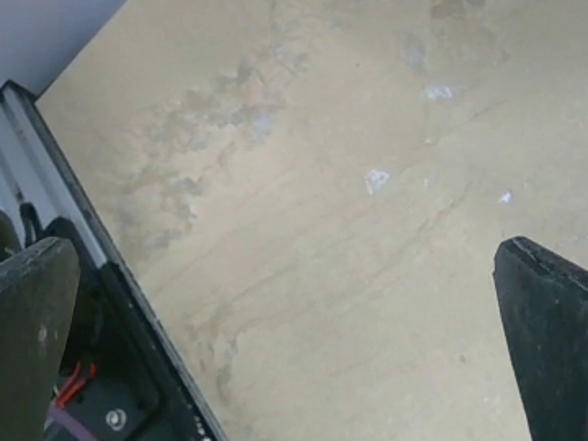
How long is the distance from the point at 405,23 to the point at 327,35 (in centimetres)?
6.2

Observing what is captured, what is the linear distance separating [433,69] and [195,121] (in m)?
0.195

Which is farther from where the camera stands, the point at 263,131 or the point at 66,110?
the point at 66,110

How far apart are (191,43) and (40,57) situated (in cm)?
19.3

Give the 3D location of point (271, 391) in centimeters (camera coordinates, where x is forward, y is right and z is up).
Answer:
(44.3, -1.4, -10.5)

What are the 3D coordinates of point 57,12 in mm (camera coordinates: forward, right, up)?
(665, -227, 200)

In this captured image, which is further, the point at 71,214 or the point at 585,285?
the point at 71,214

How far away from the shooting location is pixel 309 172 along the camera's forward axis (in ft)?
1.585

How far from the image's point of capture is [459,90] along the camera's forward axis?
444 millimetres

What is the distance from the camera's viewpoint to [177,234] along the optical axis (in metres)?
0.524

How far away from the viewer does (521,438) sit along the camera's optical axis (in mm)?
363

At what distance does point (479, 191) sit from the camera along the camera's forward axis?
0.416 metres

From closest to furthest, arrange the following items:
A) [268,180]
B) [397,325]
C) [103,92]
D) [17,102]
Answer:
1. [397,325]
2. [268,180]
3. [103,92]
4. [17,102]

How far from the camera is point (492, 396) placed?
37.7cm

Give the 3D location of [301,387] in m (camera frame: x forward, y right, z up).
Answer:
(0.434, 0.004, -0.101)

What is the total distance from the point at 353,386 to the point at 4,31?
0.473 metres

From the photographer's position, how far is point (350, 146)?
1.551 feet

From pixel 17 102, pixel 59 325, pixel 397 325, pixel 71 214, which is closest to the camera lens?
pixel 59 325

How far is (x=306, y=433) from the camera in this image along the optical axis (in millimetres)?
423

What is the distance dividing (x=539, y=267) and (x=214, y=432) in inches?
14.64

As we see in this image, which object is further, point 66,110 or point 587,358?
point 66,110

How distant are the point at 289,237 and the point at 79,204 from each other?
21.0cm

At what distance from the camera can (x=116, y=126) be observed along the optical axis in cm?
60.0
